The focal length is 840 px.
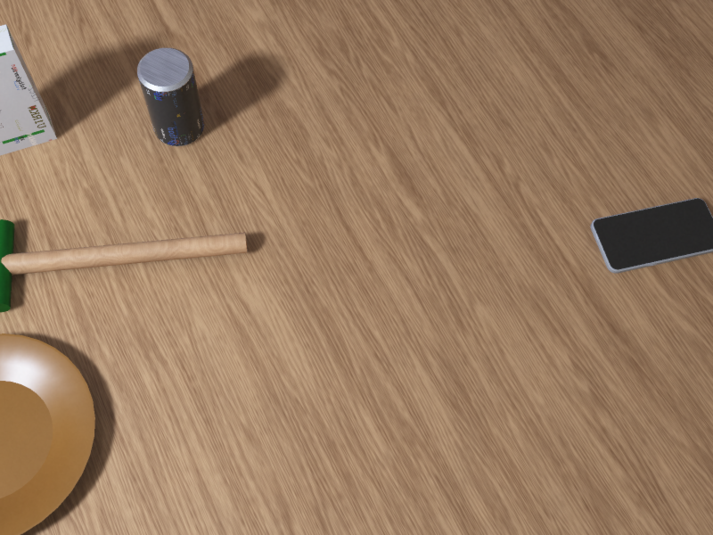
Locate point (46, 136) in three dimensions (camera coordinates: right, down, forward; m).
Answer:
(-0.398, -0.168, 1.086)

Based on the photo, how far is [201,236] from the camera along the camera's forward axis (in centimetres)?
102.1

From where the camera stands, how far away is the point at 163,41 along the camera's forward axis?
117.5 cm

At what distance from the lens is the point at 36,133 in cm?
107.2

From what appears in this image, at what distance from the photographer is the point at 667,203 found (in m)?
1.086

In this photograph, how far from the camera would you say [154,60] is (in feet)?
3.307

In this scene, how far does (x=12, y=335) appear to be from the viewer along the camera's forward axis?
3.133 ft

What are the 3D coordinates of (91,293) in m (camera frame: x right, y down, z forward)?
(-0.316, 0.031, 1.005)

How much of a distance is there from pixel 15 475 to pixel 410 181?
0.580 metres

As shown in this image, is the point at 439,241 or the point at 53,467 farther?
the point at 439,241

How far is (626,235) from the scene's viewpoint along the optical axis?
1.061 m

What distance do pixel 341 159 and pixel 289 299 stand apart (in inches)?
8.27

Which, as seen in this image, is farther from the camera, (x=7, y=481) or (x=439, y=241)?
(x=439, y=241)

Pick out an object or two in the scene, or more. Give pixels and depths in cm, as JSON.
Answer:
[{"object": "can", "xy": [171, 95], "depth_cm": 100.3}, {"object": "phone", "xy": [654, 234], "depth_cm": 106.3}]

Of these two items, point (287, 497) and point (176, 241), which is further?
point (176, 241)

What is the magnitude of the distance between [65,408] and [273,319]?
251 mm

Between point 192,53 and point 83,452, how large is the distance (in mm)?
565

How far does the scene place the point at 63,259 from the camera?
996mm
